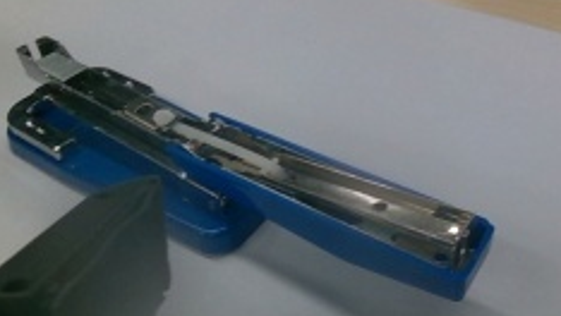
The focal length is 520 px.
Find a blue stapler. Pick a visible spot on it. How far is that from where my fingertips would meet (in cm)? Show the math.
Where the fingertips would meet: at (385, 194), depth: about 11.2 cm
Blue stapler: at (104, 135), depth: about 20.7 cm
Forward = object depth - fingertip depth = 20.7 - 11.2 = 9.5 cm
Right of the fingertips: about -10.4 cm
Down from the fingertips: about -1.8 cm
Total distance = sqrt(forward^2 + right^2 + down^2) = sqrt(9.5^2 + (-10.4)^2 + (-1.8)^2) = 14.2 cm
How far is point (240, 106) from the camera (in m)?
0.255
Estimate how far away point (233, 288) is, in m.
0.178
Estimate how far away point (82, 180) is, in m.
0.207
